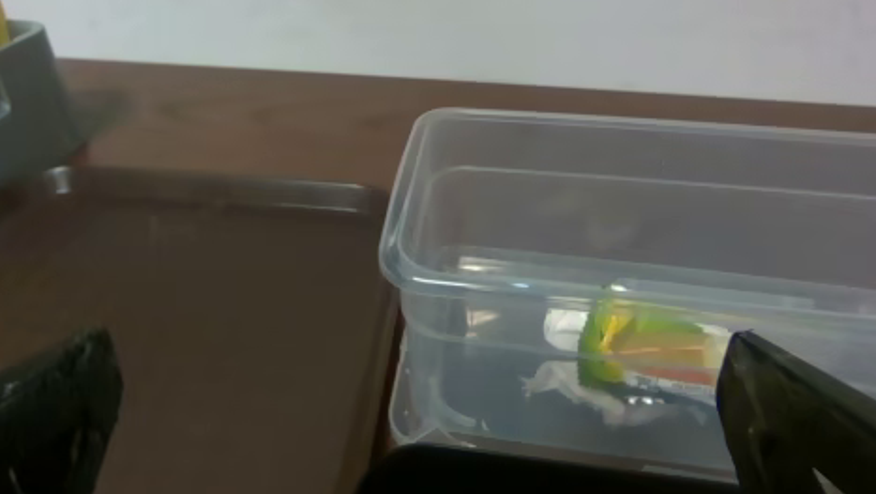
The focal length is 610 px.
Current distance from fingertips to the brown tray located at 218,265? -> 0.303 m
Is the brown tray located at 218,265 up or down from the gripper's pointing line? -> down
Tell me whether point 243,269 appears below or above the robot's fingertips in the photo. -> above
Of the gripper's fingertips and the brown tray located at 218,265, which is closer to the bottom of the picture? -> the gripper's fingertips
